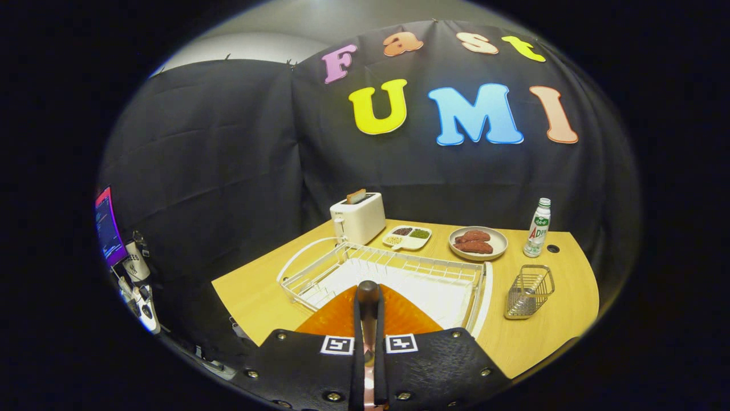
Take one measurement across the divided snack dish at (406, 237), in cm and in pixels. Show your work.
Physical span ≈ 17.3 cm
Edges: (383, 237), (429, 238)
Apparent span = √((429 − 383)² + (238 − 237)²) = 46 px
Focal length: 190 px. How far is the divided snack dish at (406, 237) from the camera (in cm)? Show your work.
Depth = focal length × physical span / apparent span = 190 × 17.3 / 46 = 71.5 cm
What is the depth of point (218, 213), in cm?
76.7
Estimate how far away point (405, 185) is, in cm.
84.2
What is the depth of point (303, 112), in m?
1.01
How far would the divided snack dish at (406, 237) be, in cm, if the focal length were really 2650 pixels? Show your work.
Depth = focal length × physical span / apparent span = 2650 × 17.3 / 46 = 996.6 cm
